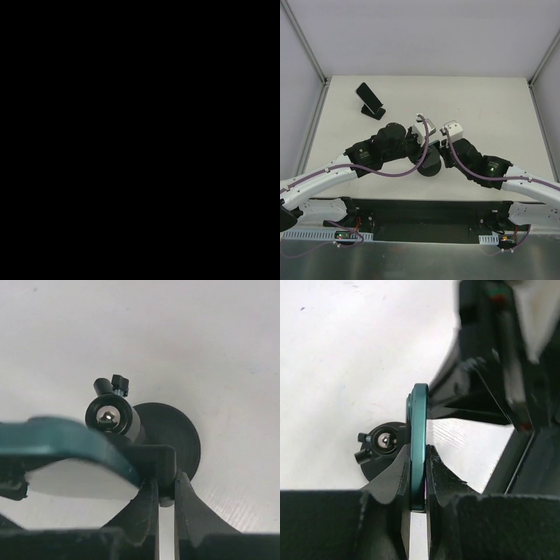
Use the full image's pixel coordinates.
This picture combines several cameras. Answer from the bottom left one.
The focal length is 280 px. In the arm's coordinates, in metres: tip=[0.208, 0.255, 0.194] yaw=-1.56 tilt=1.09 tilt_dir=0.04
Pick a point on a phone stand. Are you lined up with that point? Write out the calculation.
Phone stand: pixel (180, 441)
Spot straight below the gripper: (167, 477)
Error right in the picture ≈ 0.005 m
Error up in the picture ≈ 0.054 m
Picture right, in the arm's axes = (cos(yaw), sin(yaw)) = (cos(-1.56), sin(-1.56)) = (0.011, -1.000)
Picture up, in the arm's axes = (-sin(yaw), cos(yaw)) = (1.000, 0.011)
Move = error right × picture right + error up × picture up = 0.005 × (0.011, -1.000) + 0.054 × (1.000, 0.011) = (0.054, -0.004) m
Target = tip + move = (0.208, 0.255) + (0.054, -0.004) = (0.262, 0.251) m
Distance to move = √(0.054² + (-0.004)²) = 0.054 m
Lined up (within 0.02 m)? 0.054 ≥ 0.02, so no
